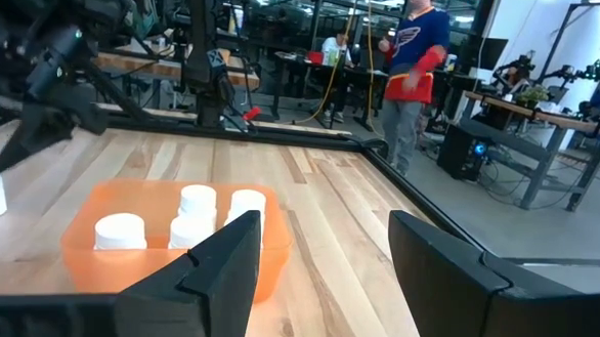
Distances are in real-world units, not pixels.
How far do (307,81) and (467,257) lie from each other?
3839 mm

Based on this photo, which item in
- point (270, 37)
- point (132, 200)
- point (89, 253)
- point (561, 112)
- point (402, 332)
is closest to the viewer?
point (89, 253)

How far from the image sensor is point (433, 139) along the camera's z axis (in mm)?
4014

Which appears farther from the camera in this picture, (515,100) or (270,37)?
(270,37)

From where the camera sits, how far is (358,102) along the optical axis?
14.582 ft

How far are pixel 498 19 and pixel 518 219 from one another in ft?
7.192

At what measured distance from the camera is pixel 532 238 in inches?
100.20

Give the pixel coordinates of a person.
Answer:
[416,50]

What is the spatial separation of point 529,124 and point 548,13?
4.318 ft

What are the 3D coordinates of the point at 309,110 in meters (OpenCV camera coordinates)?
(0.121, -0.734, 4.210)

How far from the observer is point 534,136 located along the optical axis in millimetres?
3097

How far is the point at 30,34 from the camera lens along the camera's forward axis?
1.174 feet

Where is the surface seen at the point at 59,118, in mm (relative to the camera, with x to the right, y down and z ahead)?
(-265, -55, 365)

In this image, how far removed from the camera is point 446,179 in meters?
3.413

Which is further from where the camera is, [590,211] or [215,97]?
[590,211]

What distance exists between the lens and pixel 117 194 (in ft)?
1.126

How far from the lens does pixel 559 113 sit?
9.887ft

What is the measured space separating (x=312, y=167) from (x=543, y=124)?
3261 millimetres
